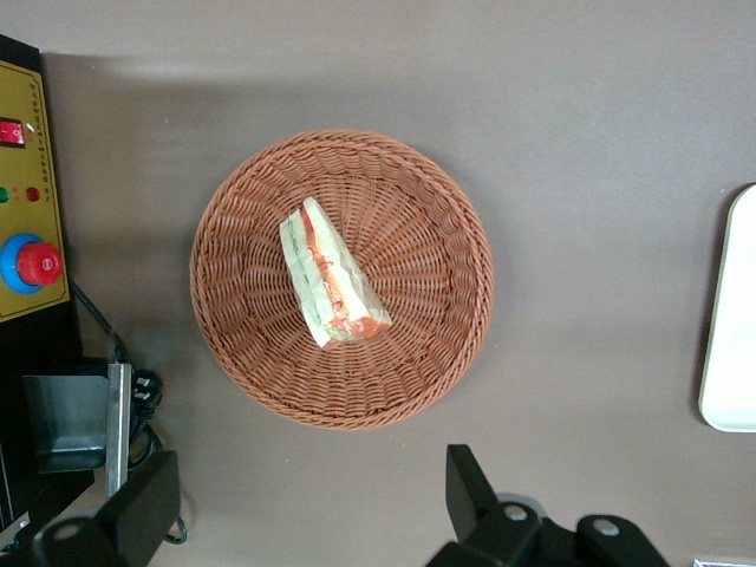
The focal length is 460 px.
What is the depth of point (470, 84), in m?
0.44
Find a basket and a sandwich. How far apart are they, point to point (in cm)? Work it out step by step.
Basket: pixel (456, 214), depth ≈ 41.8 cm
Sandwich: pixel (330, 278), depth ≈ 39.0 cm
Difference across the image ≈ 12.7 cm
Depth difference = 41.8 − 39.0 = 2.8 cm
Total distance = √(difference across the image² + depth difference²) = √(12.7² + 2.8²) = 13.0 cm
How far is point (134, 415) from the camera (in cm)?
51.0
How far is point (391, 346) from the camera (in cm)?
49.3
